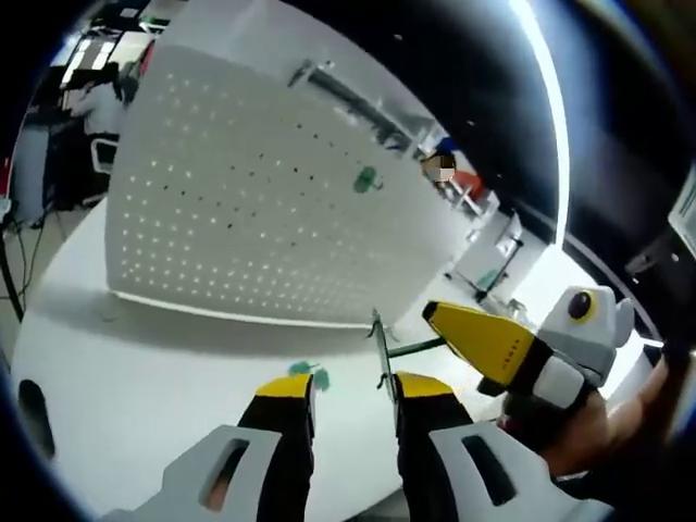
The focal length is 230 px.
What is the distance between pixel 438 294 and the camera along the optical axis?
4.303 ft

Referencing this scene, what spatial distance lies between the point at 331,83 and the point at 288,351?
245.4 centimetres

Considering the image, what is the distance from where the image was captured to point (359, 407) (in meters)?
0.368

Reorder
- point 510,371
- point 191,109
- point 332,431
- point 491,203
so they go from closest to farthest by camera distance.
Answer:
point 510,371
point 191,109
point 332,431
point 491,203

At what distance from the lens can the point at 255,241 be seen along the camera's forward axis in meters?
0.313

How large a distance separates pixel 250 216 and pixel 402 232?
28.3 cm

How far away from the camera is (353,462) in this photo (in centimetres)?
25.8

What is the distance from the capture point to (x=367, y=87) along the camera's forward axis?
7.494ft

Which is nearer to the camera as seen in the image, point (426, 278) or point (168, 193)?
point (168, 193)

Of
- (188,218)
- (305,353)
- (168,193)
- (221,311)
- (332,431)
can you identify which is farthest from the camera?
(305,353)

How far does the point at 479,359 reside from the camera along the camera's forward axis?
0.077 metres

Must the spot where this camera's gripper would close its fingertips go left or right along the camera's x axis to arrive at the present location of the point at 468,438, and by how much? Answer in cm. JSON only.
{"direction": "right", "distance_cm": 3.9}

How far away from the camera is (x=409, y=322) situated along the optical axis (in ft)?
2.568

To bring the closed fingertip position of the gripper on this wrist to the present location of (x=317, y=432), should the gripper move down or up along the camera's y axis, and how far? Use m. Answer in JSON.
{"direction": "down", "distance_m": 0.201}

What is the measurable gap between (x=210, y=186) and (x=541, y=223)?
5.731m

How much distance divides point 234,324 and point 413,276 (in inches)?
16.69

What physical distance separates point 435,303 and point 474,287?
236.4 cm

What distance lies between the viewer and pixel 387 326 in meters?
0.671

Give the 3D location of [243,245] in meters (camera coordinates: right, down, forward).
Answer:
(-0.156, -0.030, 0.308)

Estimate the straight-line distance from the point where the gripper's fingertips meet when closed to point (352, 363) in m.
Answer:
0.372

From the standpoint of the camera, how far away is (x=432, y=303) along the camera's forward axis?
0.093 metres

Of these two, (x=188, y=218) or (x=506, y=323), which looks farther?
(x=188, y=218)

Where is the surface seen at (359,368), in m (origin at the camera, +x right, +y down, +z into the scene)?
(0.018, 0.218, 0.461)

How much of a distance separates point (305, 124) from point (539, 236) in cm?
608.3

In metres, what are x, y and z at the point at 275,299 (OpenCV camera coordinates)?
(-0.137, 0.061, 0.401)

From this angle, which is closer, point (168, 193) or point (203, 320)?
point (168, 193)

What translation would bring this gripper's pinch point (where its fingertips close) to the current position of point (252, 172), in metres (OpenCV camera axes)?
(-0.119, -0.167, 0.128)
